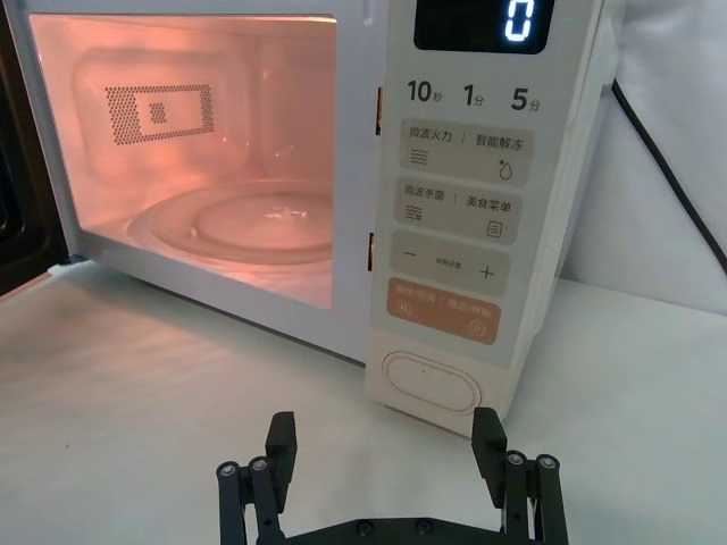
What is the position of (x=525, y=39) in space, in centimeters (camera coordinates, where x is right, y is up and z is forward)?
(6.0, 9.1, 16.7)

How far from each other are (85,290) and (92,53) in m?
0.217

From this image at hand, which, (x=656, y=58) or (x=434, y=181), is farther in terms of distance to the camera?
(x=656, y=58)

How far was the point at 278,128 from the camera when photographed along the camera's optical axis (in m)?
0.606

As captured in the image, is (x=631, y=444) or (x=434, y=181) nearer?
(x=434, y=181)

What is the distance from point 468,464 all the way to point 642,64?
37.7cm

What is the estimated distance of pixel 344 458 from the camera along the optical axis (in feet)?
0.828

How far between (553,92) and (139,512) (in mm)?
264

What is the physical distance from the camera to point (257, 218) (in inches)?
18.07

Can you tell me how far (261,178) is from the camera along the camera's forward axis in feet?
2.039

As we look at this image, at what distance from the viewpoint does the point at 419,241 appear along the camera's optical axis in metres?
0.219

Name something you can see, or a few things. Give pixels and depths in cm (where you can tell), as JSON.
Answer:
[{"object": "black cable", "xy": [669, 172]}, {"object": "button", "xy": [432, 383], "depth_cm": 24.8}]

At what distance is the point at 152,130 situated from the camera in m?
0.483

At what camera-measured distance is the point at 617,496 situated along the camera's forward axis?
23.8cm

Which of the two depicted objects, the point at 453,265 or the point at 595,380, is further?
the point at 595,380

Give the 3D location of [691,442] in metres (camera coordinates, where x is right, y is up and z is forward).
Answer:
(0.202, -0.101, 0.275)

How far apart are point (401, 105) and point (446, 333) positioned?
0.372 ft

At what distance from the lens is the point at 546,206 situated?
185 millimetres
